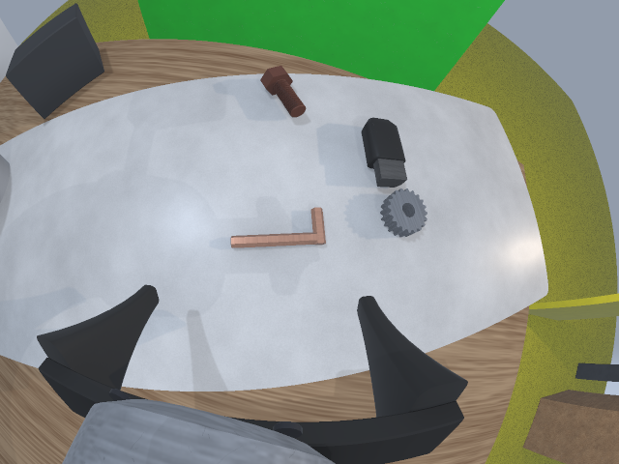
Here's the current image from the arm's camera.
How far from the camera would you say the gear at (x=409, y=209) is? Answer in a sentence.

In this image, the depth of the gear at (x=409, y=209) is roughly 150 millimeters.

Quick check: how far is the plug at (x=384, y=152) from the bolt at (x=282, y=89)? Answer in a sentence.

Measured in 3D, the distance from the plug at (x=384, y=152) to the bolt at (x=282, y=89) is 80 millimeters.

Estimate the camera's range to the hex key at (x=285, y=238). Answer in a sentence.

From where the picture was taken, the hex key at (x=285, y=238) is about 134 millimeters away.

